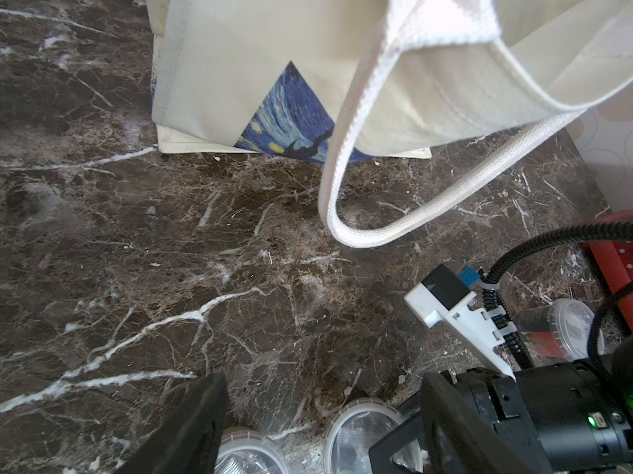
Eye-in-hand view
How far off is the spot at (350, 317) from whoever took this picture? 28.5 cm
From this vantage point, how far off is the spot at (148, 86)? 29.4 cm
how far away is the spot at (36, 171) from the camera in this shot 23.6 cm
Which has the lower depth value, the spot at (395, 355) or the spot at (502, 240)? the spot at (395, 355)
When you look at this picture and think about how far things are from the camera, which would you say is nearer, the spot at (392, 322) or the spot at (508, 435)? the spot at (508, 435)
Estimate the real-world distance between the spot at (36, 171) and the spot at (392, 322). 36.4 cm
